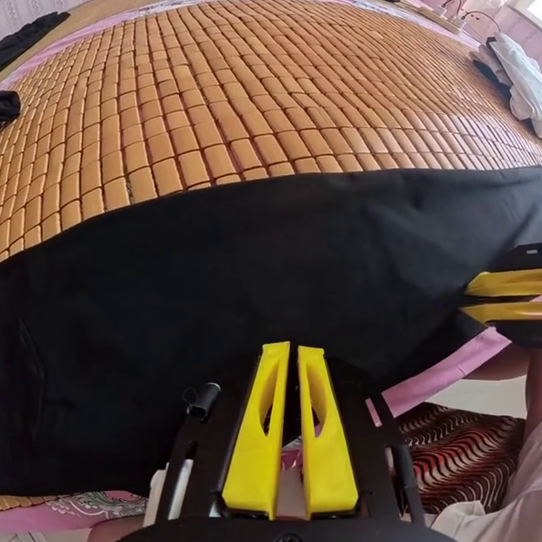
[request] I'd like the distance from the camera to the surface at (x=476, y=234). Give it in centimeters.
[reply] 25.6 centimeters
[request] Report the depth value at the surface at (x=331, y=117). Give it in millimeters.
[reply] 305 millimeters
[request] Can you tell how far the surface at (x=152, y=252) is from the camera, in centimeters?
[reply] 20.2 centimeters
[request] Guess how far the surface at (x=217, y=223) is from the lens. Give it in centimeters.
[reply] 21.6 centimeters
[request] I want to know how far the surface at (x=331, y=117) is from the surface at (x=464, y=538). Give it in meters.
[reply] 0.513 meters
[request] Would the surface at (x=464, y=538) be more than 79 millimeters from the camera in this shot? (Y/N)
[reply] Y
